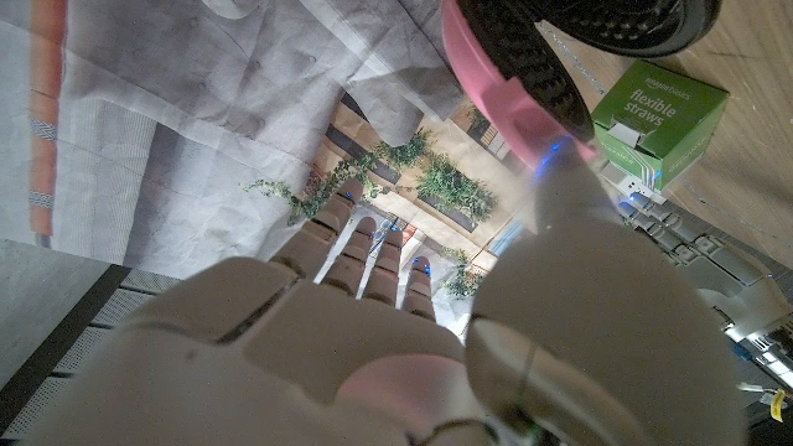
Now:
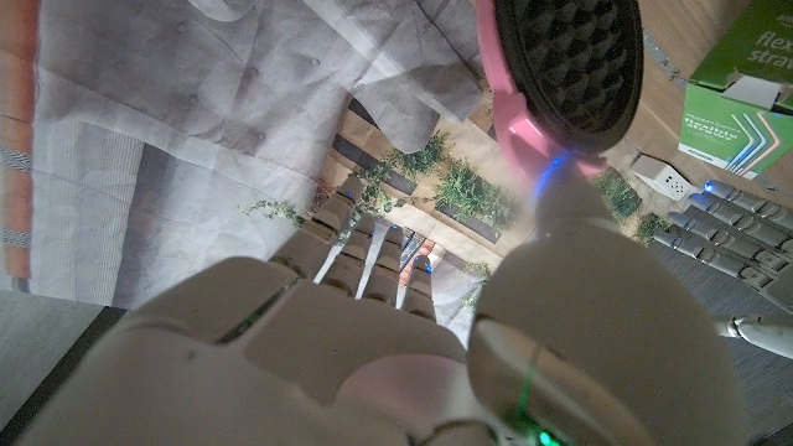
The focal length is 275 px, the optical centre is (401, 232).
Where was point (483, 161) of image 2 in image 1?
[462, 158]
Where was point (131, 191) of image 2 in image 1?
[144, 164]
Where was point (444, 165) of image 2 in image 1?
[426, 159]
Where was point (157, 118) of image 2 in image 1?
[169, 101]
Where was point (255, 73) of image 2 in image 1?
[258, 66]
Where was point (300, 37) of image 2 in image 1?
[299, 36]
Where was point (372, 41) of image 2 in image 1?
[364, 43]
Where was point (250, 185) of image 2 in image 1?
[250, 165]
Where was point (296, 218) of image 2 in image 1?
[291, 198]
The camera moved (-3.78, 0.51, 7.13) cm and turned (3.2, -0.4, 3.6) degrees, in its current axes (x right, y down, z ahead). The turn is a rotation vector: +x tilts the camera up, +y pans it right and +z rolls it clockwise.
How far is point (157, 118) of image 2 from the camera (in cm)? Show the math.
Same point in image 1: (169, 101)
Lens distortion: small, but non-square pixels can throw off triangulation
Depth ≈ 46.1 cm
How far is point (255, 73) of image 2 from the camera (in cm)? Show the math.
Same point in image 1: (258, 66)
Lens distortion: small, but non-square pixels can throw off triangulation
Depth ≈ 46.9 cm
